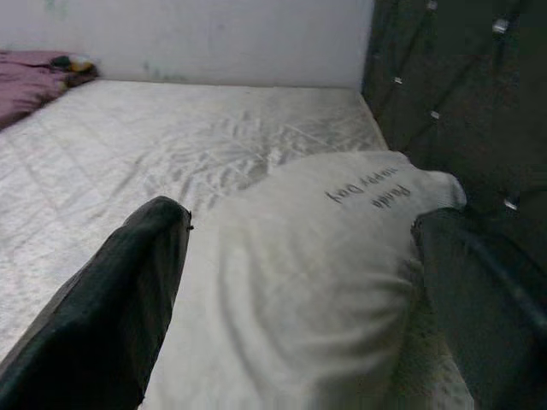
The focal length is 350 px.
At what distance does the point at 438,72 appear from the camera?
2.151 ft

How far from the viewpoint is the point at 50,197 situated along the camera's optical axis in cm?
73.7

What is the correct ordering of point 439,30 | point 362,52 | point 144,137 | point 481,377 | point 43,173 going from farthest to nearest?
point 362,52 > point 144,137 > point 43,173 > point 439,30 > point 481,377

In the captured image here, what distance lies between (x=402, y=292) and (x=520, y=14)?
0.378 m

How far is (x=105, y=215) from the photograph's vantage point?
69.0 cm

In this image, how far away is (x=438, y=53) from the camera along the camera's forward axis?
25.91 inches

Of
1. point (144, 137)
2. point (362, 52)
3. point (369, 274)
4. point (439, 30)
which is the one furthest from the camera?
point (362, 52)

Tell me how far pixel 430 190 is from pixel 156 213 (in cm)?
51.5

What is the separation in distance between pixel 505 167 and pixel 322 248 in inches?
10.78

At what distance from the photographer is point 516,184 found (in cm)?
43.2

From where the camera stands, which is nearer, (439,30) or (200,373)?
(200,373)

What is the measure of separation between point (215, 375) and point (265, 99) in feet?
3.447

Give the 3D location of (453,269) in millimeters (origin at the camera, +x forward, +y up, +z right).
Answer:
(82, -16, 42)

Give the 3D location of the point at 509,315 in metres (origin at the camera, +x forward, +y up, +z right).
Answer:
(0.065, -0.021, 0.044)

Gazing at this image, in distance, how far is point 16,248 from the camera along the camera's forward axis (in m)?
0.613

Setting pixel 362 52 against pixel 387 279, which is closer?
pixel 387 279

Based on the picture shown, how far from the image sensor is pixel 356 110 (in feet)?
3.718

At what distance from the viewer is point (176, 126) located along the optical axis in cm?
102.9

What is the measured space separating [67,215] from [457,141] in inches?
28.95

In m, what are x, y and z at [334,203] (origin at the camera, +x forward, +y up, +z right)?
(0.451, -0.003, 0.079)

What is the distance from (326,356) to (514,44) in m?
0.448

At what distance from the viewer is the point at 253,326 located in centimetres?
31.5

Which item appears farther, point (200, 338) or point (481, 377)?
point (200, 338)
